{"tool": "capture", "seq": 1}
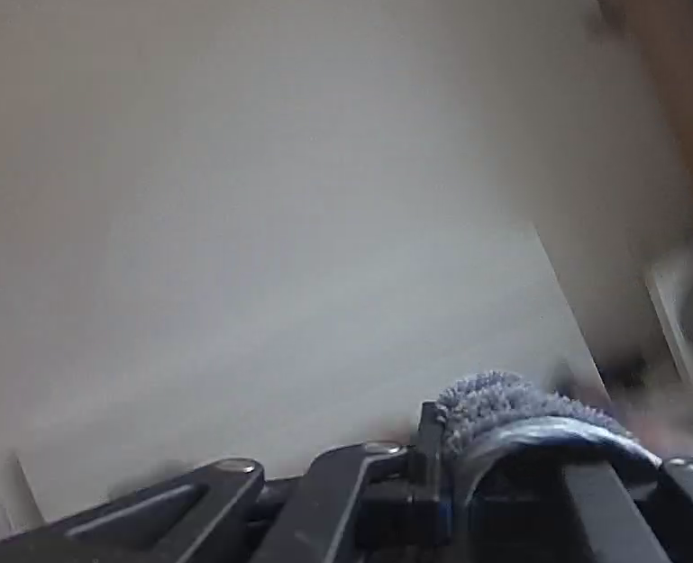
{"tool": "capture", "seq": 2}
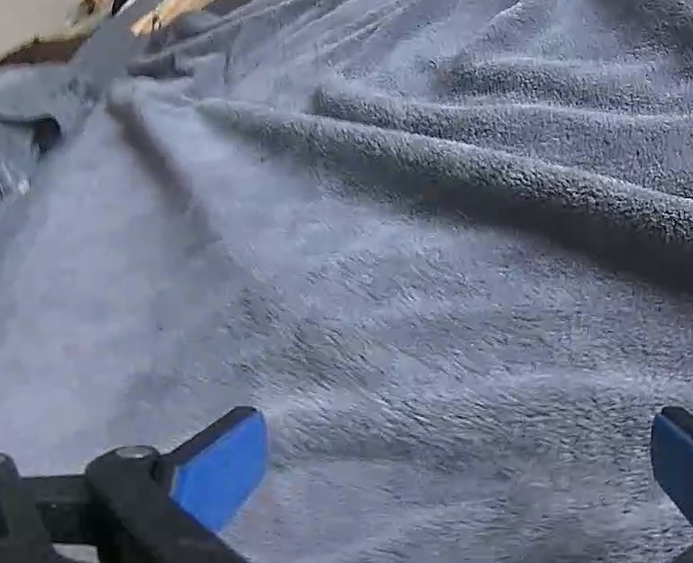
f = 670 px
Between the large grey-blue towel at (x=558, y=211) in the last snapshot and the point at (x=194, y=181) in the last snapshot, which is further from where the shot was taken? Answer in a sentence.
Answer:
Of the point at (x=194, y=181) in the last snapshot and the large grey-blue towel at (x=558, y=211) in the last snapshot, the one with the larger depth is the point at (x=194, y=181) in the last snapshot.
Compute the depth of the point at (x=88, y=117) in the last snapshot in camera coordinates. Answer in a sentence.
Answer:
The point at (x=88, y=117) in the last snapshot lies at roughly 2.1 ft from the camera.
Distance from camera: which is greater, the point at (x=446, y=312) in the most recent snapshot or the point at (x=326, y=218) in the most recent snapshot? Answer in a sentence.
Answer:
Comparing how far the point at (x=446, y=312) in the most recent snapshot and the point at (x=326, y=218) in the most recent snapshot are from the camera, the farther is the point at (x=326, y=218) in the most recent snapshot.
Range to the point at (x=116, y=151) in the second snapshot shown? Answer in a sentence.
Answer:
The depth of the point at (x=116, y=151) in the second snapshot shown is 1.7 ft.
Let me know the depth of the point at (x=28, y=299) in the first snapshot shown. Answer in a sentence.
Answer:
From where the picture was taken, the point at (x=28, y=299) in the first snapshot shown is about 6.2 ft away.
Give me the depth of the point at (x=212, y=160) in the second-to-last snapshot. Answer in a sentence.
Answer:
Seen from the camera, the point at (x=212, y=160) in the second-to-last snapshot lies at a depth of 6.1 ft.
